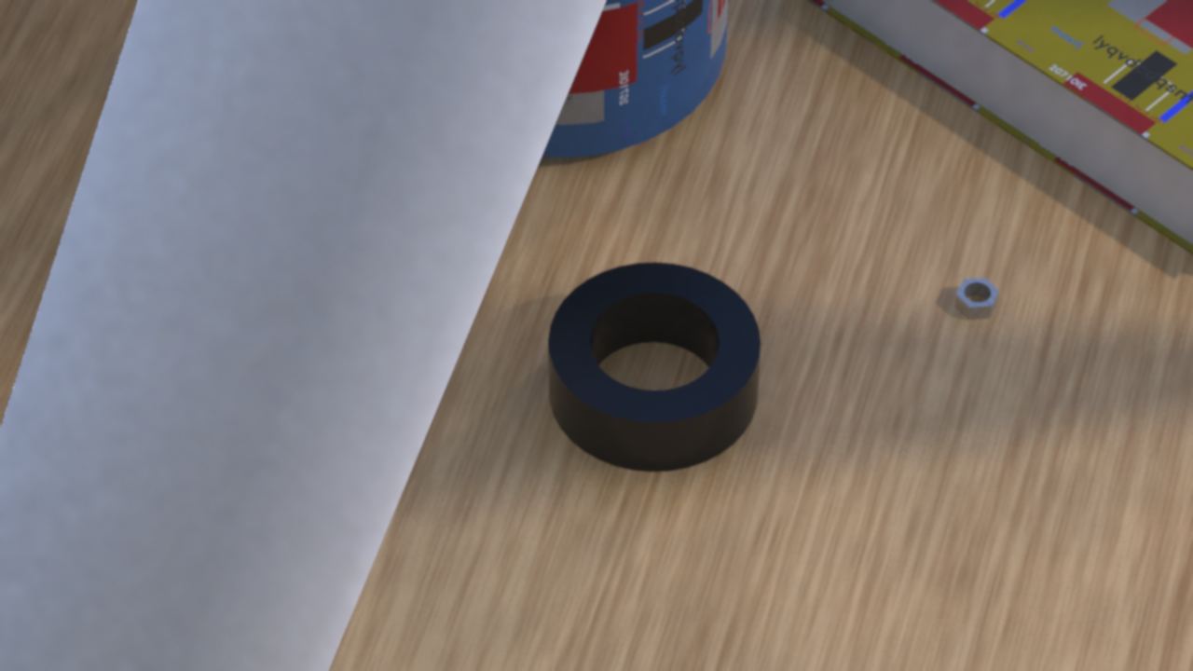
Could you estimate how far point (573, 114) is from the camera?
1077 millimetres

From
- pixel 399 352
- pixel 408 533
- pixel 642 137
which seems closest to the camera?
pixel 399 352

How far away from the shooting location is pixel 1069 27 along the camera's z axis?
108.8 cm

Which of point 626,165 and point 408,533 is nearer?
point 408,533

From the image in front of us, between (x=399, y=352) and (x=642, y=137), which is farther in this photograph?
(x=642, y=137)

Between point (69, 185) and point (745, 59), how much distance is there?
18.4 cm

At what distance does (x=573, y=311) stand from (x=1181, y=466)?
0.155 m

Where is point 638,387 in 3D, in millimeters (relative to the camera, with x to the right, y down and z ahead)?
(11, 13, 1045)

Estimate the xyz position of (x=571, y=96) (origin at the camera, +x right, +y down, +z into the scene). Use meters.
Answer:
(-0.006, -0.061, 1.072)

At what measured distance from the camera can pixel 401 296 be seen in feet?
2.240

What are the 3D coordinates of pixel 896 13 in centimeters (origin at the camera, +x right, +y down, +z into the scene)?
(8.0, -8.6, 111.3)

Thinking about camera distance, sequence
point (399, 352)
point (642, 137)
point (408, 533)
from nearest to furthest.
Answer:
point (399, 352) → point (408, 533) → point (642, 137)

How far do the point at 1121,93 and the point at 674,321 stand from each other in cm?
13.2

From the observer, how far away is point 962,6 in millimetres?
1093

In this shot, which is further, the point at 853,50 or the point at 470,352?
the point at 853,50

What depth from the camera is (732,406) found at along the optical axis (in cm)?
102.1

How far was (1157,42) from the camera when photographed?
1084 mm

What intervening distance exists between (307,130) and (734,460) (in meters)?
0.388

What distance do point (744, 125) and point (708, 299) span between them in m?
0.082

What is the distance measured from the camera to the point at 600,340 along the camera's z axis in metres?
1.044

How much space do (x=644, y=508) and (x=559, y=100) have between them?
1.153 feet

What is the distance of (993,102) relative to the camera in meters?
1.104

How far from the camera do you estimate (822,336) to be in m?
1.056
